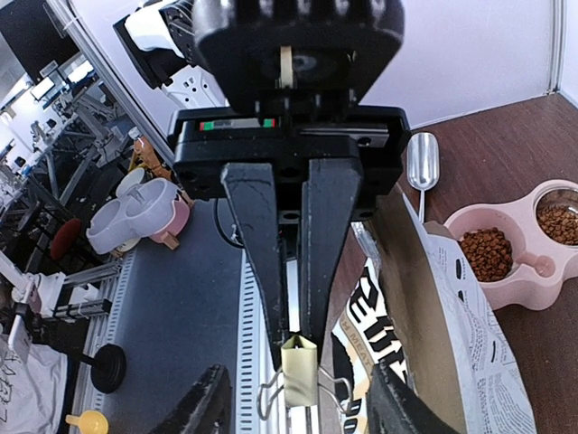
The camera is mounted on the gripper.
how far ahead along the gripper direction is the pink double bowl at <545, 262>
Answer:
Approx. 19.9 cm
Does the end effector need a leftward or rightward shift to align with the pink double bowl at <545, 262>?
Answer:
Right
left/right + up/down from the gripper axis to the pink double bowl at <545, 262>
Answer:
33.6 cm right, 9.7 cm down
